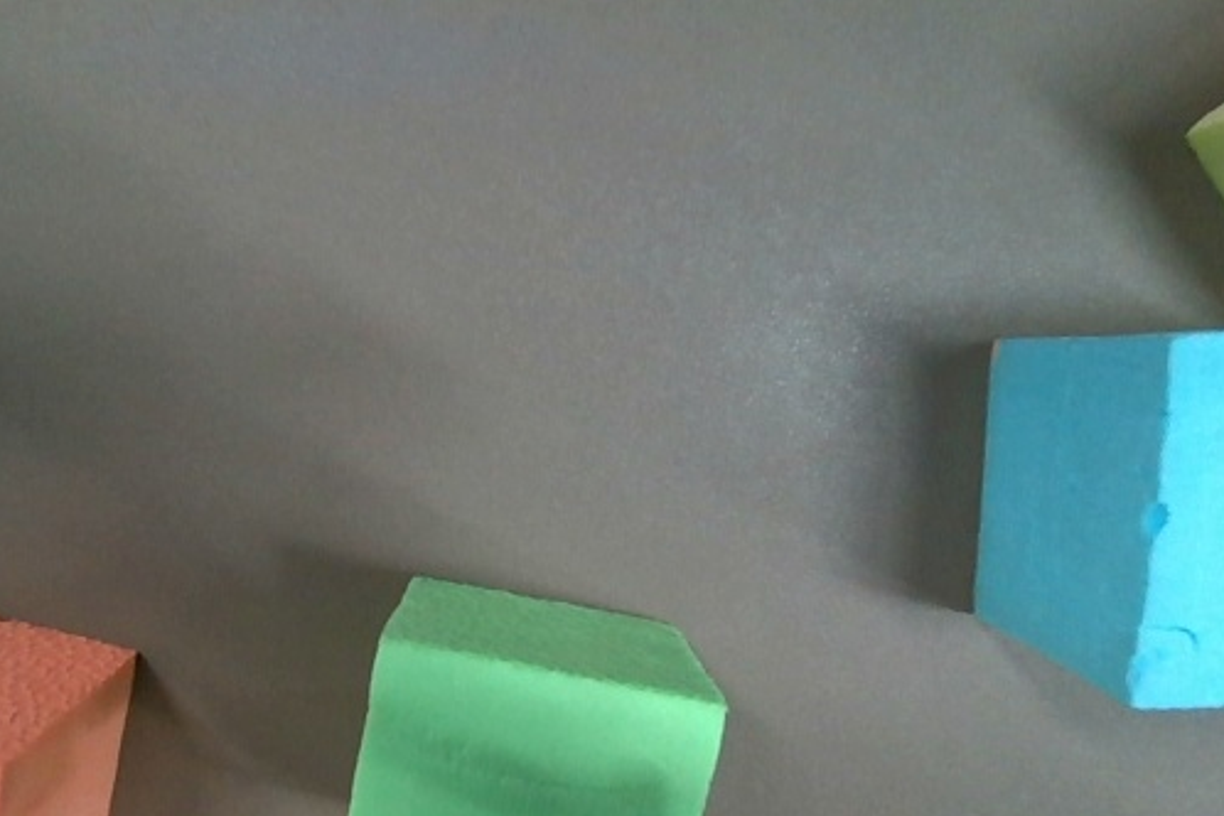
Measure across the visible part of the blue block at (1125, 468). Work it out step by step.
Actual span ≈ 6.0 cm
Opposite edges: (1125, 337), (1125, 699)
Apparent span = 699 - 337 = 362 px
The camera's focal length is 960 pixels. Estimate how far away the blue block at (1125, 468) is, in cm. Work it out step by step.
Distance from the camera = focal length · actual span / apparent span = 960 · 6.0 / 362 = 15.9 cm
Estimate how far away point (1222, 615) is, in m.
0.152
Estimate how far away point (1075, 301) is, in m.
0.201
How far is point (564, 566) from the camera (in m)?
0.214
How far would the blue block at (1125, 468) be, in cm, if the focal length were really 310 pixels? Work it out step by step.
Distance from the camera = focal length · actual span / apparent span = 310 · 6.0 / 362 = 5.1 cm
